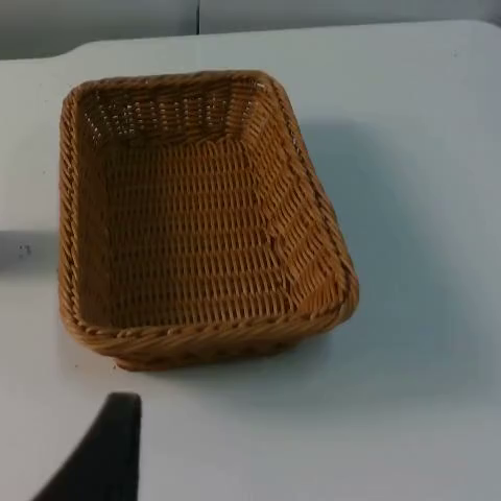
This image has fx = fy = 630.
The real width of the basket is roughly 20.0 centimeters.
